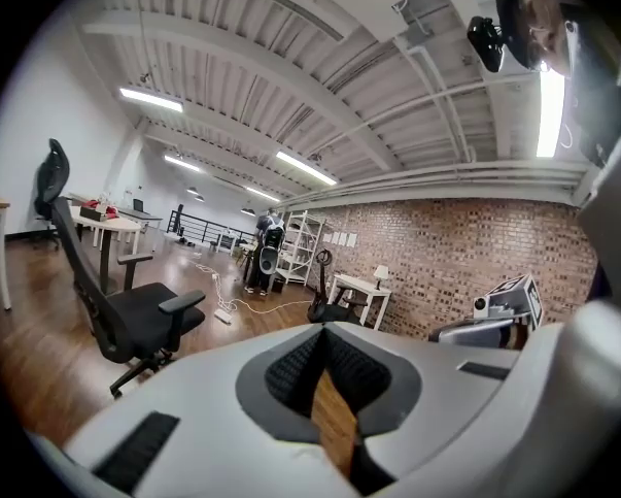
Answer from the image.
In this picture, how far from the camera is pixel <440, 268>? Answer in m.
Around 1.67 meters
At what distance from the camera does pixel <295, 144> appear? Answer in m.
Around 2.60 meters
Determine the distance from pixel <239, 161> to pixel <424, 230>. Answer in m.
Around 4.43 meters
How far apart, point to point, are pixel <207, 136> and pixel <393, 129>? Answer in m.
Around 3.87 meters
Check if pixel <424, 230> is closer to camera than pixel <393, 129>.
No
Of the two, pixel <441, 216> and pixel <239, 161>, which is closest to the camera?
Pixel <441, 216>
